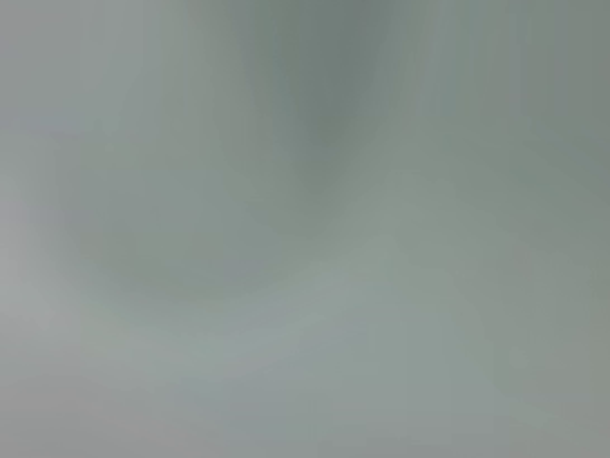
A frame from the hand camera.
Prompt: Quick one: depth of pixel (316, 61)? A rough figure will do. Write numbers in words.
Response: thirty-one centimetres

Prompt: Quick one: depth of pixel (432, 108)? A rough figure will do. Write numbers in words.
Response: thirty-one centimetres

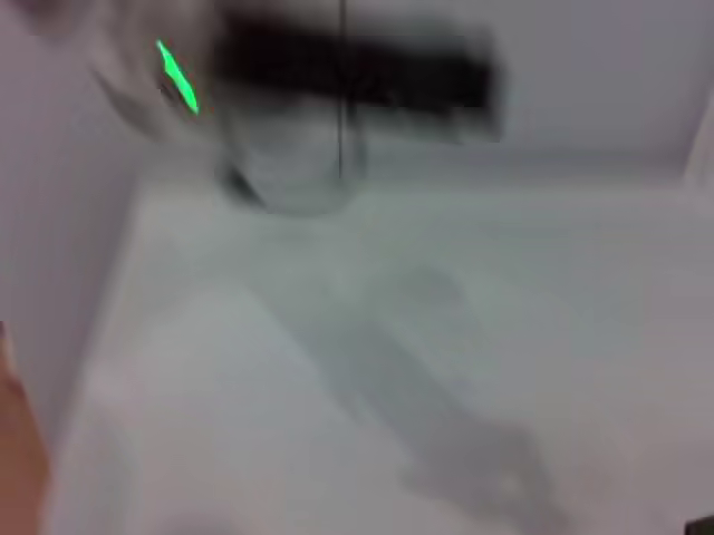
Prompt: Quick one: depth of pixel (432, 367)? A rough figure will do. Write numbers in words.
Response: forty-five centimetres

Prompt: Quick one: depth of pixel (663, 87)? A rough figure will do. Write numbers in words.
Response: sixty-eight centimetres

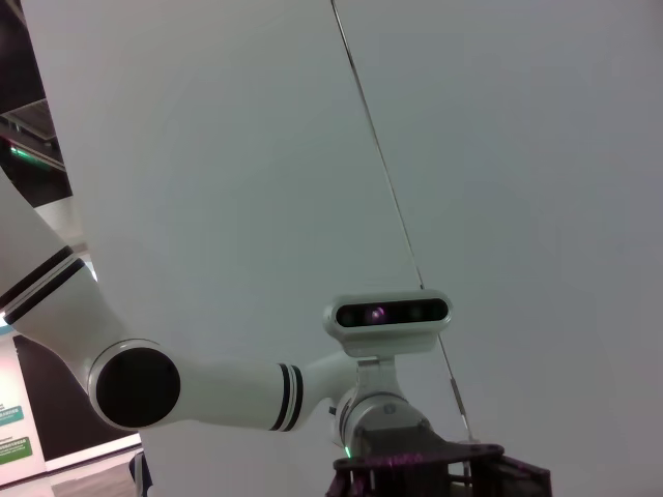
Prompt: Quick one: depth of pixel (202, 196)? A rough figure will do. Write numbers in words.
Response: eighty-two centimetres

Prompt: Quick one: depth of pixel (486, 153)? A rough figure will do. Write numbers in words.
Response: seventy-nine centimetres

